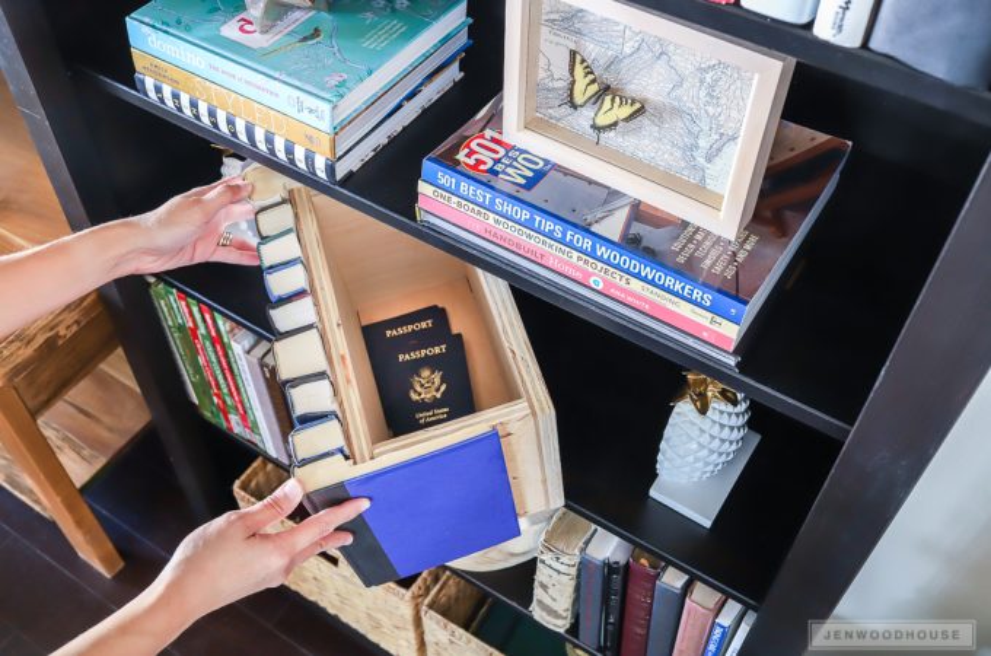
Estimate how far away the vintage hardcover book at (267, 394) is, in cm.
145.4
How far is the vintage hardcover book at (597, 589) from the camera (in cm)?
126.7
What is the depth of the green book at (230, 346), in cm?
144.9
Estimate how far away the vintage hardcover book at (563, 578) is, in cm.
127.5
